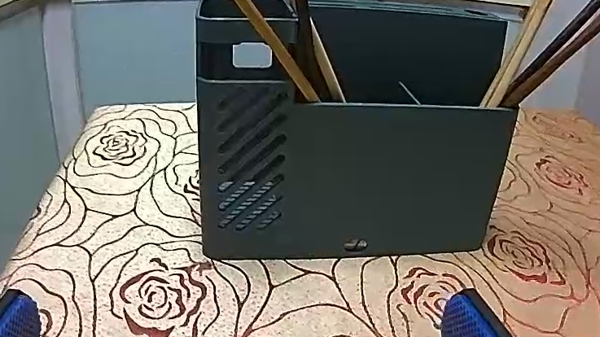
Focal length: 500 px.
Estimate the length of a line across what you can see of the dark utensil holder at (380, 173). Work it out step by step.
True span: about 17.0 cm
Edges: (355, 4), (358, 255)
Span in pixels = sqrt((358 - 355)^2 + (255 - 4)^2) = 251 px
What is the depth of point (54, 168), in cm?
127.3
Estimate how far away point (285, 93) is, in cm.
28.2
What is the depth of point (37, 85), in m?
1.141
